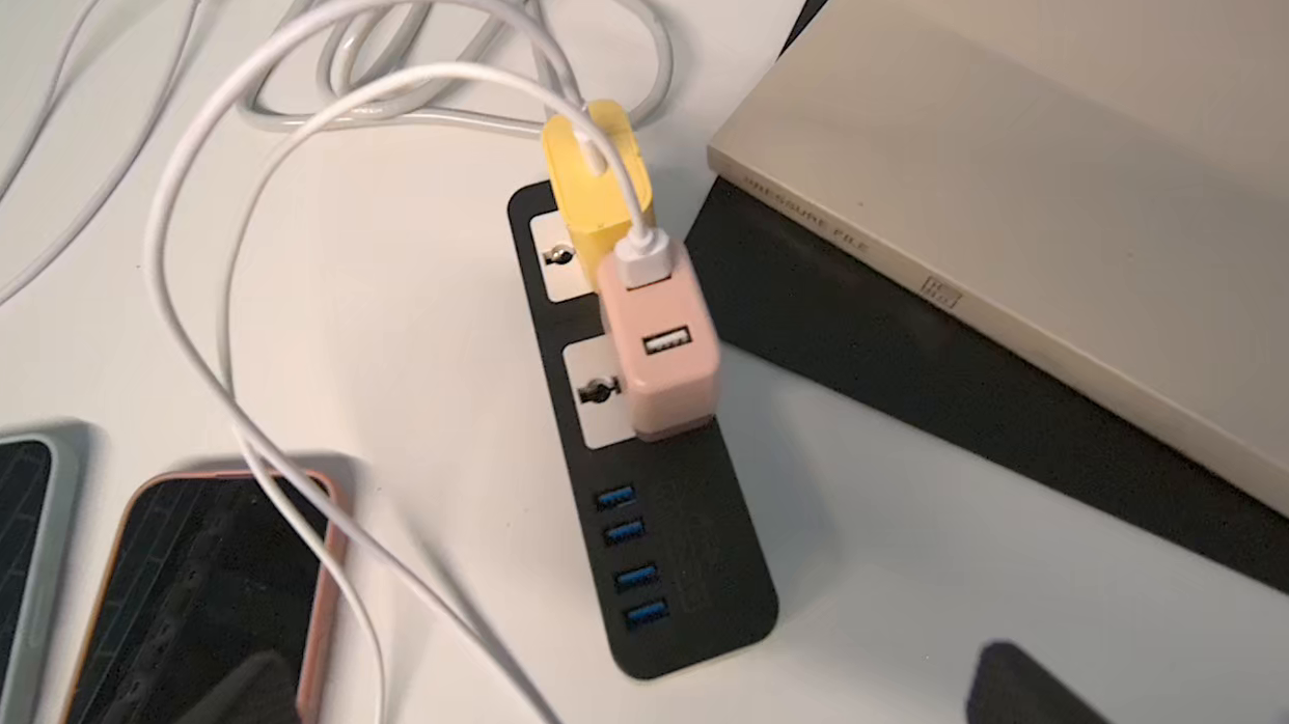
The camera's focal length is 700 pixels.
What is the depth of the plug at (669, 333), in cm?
18.3
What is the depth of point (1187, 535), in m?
0.23
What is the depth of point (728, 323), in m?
0.27
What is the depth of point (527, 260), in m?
0.25
